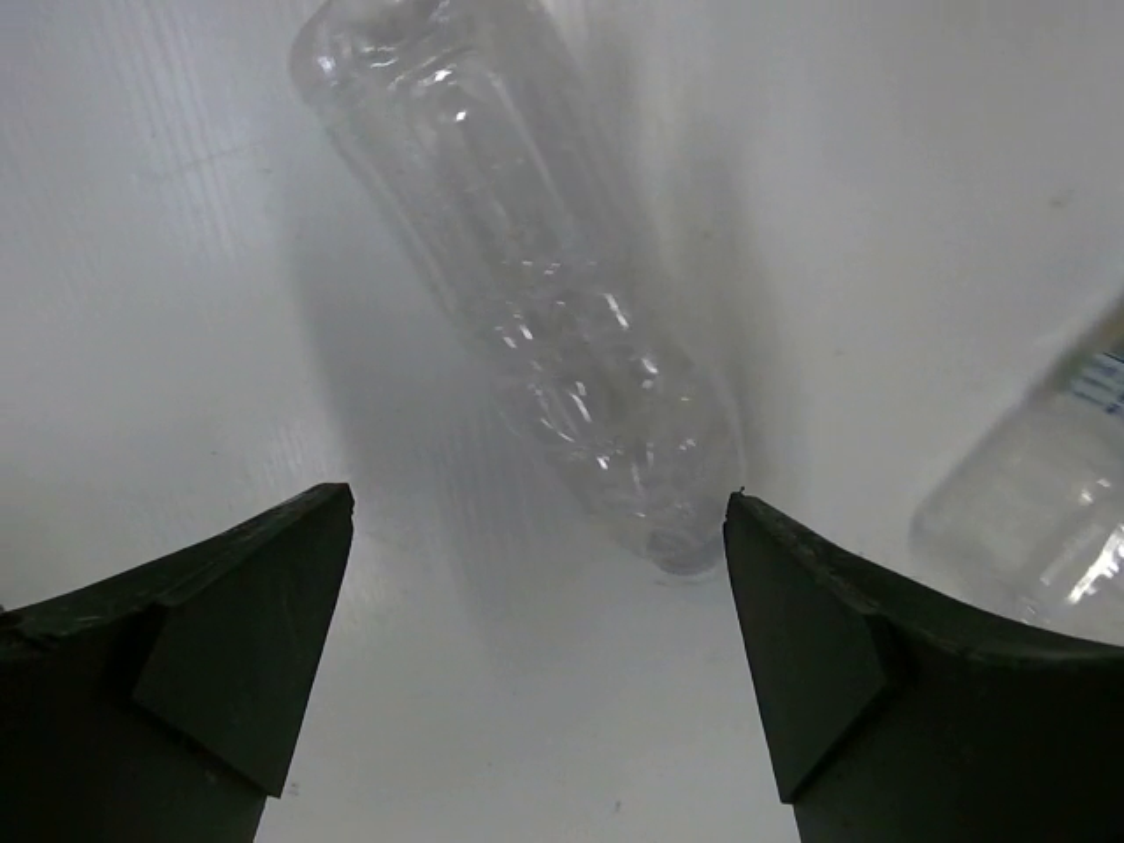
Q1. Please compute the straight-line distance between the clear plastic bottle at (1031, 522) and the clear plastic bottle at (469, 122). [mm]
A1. 259

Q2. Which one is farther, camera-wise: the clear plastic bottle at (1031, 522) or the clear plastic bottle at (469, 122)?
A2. clear plastic bottle at (1031, 522)

